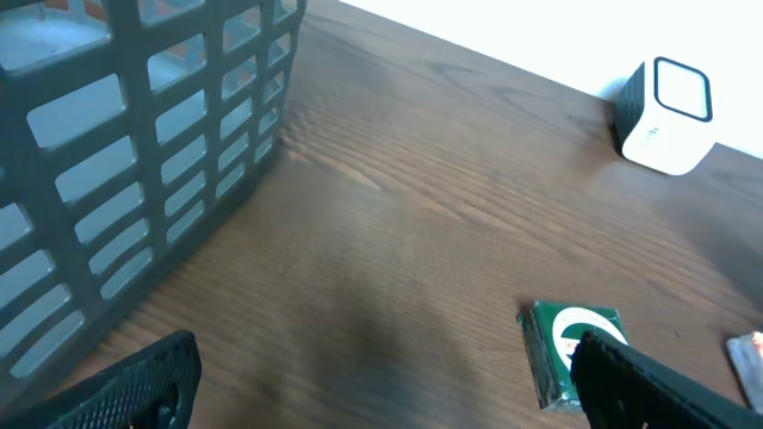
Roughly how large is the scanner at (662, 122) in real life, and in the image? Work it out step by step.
True size: about 14.0 cm
Endpoints: (662, 57), (662, 173)
Size in pixels = 173 - 57 = 116 px
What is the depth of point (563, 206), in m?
0.371
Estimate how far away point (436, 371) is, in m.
0.233
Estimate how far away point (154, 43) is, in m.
0.115
